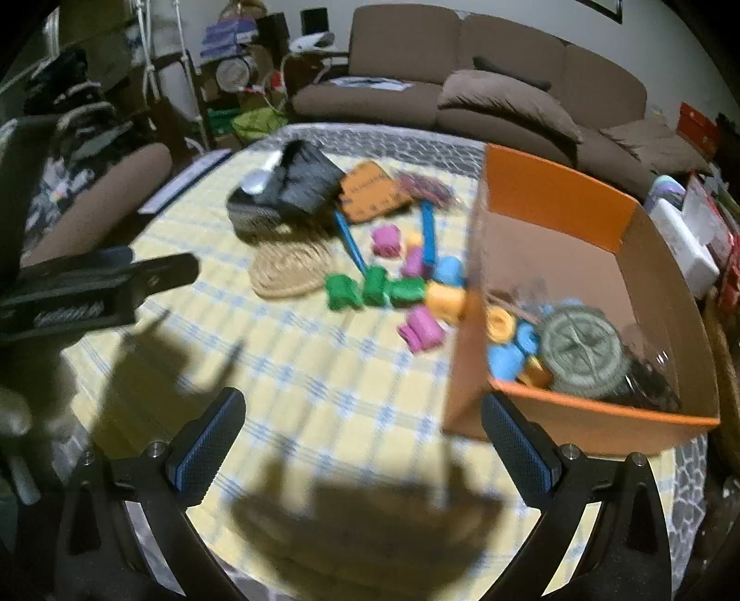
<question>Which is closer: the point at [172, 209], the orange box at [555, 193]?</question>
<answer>The orange box at [555, 193].</answer>
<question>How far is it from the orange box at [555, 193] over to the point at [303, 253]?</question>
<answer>30.6 cm.</answer>
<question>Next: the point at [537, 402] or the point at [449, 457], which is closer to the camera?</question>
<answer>The point at [537, 402].</answer>
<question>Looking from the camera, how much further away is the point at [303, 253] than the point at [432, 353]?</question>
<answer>7.0 cm.</answer>
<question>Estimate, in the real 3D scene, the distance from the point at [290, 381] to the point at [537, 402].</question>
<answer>16.5 cm.</answer>
